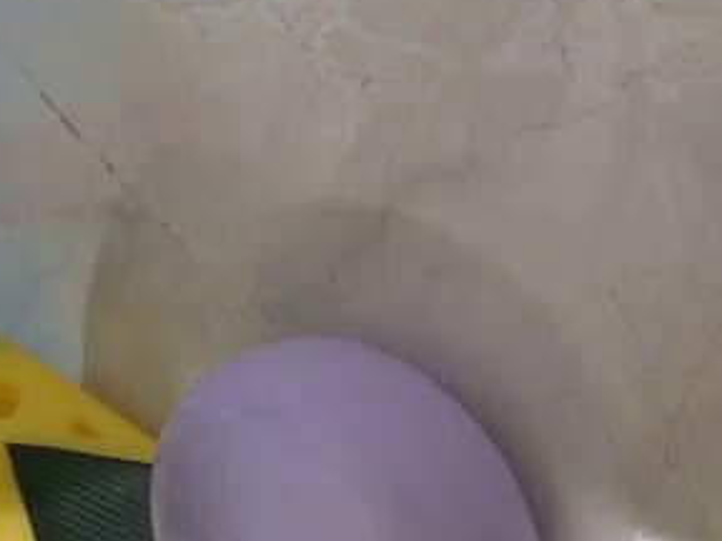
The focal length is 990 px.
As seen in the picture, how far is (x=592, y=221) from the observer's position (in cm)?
9.0

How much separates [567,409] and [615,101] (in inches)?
1.25

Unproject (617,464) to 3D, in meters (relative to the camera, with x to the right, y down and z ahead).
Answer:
(0.026, 0.019, 0.096)

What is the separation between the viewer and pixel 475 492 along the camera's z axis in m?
0.095

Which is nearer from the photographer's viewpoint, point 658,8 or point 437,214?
point 658,8

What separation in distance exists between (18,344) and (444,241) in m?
0.079

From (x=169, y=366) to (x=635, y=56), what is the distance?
0.083 metres

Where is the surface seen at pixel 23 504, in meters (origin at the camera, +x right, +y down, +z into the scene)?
(-0.044, 0.031, 0.137)

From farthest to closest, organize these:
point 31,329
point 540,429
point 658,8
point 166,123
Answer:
1. point 31,329
2. point 166,123
3. point 540,429
4. point 658,8

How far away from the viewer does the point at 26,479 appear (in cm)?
13.5

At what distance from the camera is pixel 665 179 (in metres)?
0.084

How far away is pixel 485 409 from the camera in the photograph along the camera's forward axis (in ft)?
0.346

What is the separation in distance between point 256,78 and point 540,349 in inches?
1.76

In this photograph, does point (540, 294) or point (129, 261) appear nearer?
point (540, 294)

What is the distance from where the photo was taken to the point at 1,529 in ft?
0.448

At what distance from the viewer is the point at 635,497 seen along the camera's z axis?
95 mm

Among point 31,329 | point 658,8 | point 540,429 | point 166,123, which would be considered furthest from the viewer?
point 31,329

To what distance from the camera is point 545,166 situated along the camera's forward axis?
0.092 metres

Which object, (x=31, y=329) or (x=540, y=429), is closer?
(x=540, y=429)

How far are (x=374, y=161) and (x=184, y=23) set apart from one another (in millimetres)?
31

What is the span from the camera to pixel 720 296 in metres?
0.084

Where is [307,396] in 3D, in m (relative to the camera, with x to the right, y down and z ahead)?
(-0.005, 0.013, 0.101)

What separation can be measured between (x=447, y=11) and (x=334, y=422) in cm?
4.1
